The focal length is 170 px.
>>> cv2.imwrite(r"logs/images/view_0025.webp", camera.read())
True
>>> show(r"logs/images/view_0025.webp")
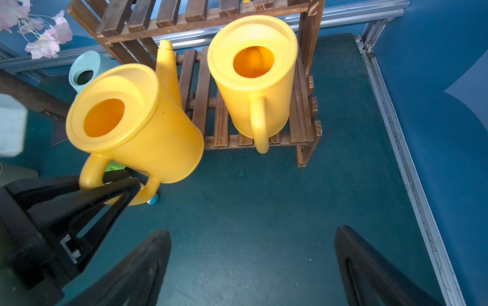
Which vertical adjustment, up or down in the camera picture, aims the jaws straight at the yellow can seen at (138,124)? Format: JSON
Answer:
{"answer": "up"}
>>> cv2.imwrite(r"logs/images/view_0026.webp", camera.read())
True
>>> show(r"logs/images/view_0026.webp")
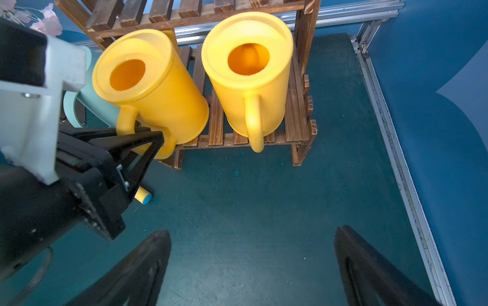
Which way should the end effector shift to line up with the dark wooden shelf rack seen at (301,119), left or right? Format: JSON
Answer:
{"answer": "right"}
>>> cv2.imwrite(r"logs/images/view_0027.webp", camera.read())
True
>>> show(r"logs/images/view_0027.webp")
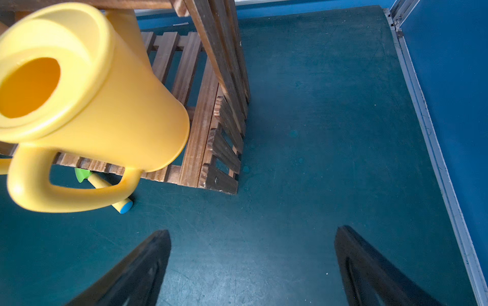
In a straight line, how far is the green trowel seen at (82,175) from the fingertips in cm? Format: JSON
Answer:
{"answer_cm": 43.9}
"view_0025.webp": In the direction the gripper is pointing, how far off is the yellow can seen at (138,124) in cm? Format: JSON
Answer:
{"answer_cm": 8.0}
